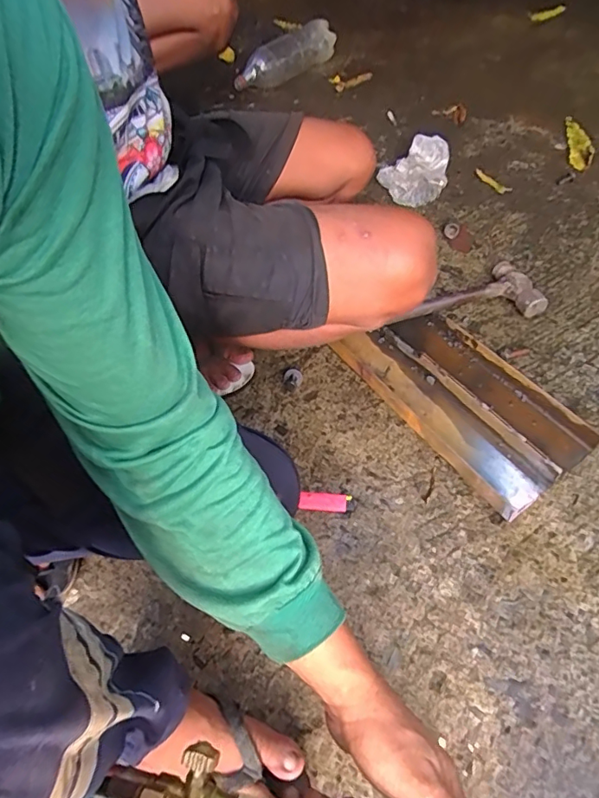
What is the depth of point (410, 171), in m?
0.95
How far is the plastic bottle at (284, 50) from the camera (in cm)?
128.4
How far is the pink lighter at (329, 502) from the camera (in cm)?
64.2
